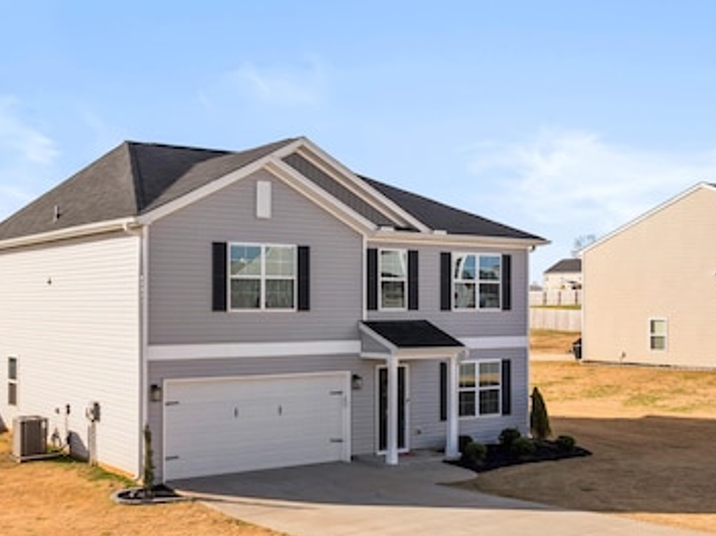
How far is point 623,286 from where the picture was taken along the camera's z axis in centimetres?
4458

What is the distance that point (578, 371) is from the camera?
138 feet

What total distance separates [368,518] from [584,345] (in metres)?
33.7

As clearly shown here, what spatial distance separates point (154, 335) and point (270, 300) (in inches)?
118

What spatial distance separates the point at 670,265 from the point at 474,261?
22.2m

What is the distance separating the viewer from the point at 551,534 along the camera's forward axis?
1372 cm

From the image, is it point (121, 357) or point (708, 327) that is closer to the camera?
point (121, 357)

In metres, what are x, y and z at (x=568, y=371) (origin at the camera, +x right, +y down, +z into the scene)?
(10.06, 5.07, 42.25)

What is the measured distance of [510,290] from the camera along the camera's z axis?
2443 cm

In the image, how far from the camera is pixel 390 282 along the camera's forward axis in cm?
2164

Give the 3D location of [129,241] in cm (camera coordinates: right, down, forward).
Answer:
(-476, -56, 1717)

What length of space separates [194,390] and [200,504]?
2.98 metres

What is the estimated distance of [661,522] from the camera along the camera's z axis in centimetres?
1484

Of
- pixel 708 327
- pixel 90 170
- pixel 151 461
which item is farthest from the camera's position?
pixel 708 327

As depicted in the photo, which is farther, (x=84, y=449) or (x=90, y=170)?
(x=90, y=170)

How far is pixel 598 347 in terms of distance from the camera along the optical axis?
149 ft

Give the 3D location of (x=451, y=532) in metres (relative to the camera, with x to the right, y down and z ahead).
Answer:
(1.48, 4.26, 13.67)

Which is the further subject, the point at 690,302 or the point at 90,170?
the point at 690,302

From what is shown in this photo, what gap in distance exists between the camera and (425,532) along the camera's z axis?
1363 cm

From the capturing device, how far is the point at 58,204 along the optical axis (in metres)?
21.8

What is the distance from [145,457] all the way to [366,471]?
517 cm

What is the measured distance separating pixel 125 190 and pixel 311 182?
4219mm

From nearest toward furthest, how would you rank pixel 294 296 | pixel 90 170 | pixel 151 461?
pixel 151 461, pixel 294 296, pixel 90 170
